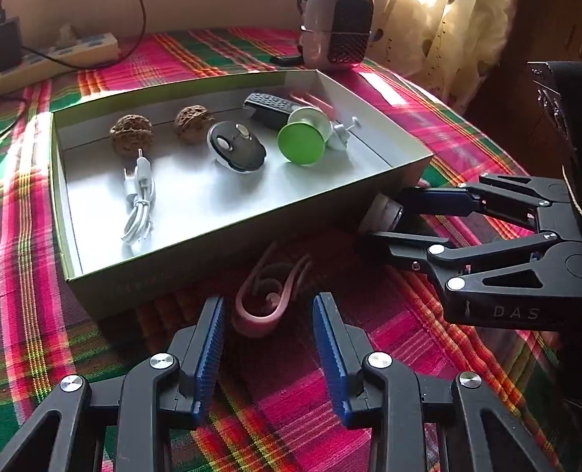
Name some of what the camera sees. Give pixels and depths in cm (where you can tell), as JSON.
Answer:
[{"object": "white cable", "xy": [139, 204]}, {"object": "box", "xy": [179, 279], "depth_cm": 13.0}]

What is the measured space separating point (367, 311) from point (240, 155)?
119 millimetres

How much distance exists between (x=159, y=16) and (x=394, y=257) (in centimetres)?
51.7

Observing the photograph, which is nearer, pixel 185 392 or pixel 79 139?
pixel 185 392

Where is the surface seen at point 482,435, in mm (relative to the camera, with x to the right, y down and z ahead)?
(44, 45, 49)

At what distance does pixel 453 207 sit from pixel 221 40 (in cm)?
42.5

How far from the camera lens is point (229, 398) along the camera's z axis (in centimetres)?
11.3

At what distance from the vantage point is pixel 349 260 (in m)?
0.174

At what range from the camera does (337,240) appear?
0.181 m

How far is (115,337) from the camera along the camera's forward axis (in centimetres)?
11.5

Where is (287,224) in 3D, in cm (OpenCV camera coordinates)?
(-0.2, -0.6, 15.0)

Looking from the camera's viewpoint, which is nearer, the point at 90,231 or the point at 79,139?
the point at 90,231

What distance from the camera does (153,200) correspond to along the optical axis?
16.8cm

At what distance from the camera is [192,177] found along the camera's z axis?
18.7 cm

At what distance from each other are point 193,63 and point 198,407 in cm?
37.4

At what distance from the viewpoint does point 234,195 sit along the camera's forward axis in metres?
0.185

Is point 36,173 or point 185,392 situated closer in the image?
point 185,392

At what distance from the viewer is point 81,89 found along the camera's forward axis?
23.9cm
